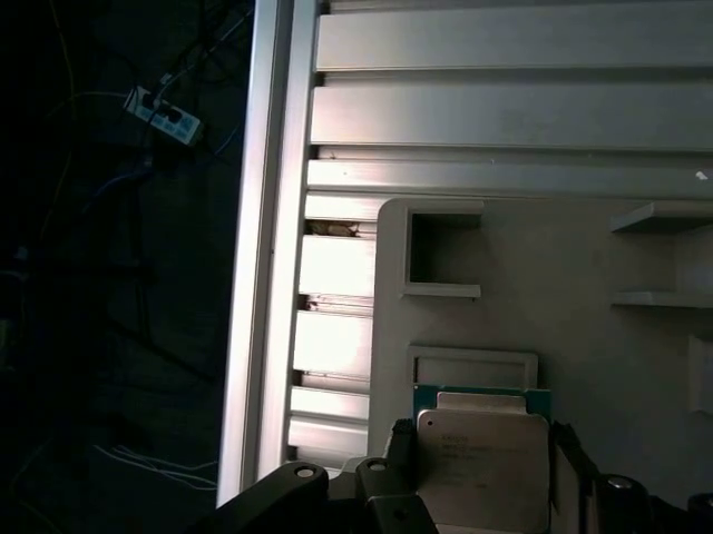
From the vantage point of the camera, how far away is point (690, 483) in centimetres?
18.5

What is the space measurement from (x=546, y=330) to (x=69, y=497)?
5.167 ft

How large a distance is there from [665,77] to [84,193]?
4.972 feet

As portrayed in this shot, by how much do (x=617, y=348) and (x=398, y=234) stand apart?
110 millimetres

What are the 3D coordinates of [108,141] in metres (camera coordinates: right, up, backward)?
(-0.743, 0.405, -1.323)

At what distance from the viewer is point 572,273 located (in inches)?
7.82

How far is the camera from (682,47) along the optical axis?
197 mm

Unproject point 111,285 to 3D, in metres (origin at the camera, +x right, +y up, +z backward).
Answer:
(-0.717, -0.029, -1.297)

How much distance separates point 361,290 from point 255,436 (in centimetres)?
9.8

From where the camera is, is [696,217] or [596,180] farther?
[596,180]

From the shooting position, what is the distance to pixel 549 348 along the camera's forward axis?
0.198 metres

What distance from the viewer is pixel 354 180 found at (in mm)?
231

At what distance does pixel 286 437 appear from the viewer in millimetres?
233

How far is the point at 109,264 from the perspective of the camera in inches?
51.32

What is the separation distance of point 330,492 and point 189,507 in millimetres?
1307

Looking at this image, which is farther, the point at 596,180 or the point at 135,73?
the point at 135,73

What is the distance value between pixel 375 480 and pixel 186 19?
58.76 inches

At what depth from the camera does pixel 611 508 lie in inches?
3.72

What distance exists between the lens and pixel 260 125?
23.0cm

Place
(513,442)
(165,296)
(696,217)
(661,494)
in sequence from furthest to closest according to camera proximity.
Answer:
(165,296) > (661,494) > (696,217) > (513,442)

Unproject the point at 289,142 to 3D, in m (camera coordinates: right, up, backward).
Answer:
(-0.034, 0.070, -0.231)

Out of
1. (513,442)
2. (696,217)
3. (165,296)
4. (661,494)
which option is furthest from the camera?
(165,296)

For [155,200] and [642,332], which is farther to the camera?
[155,200]
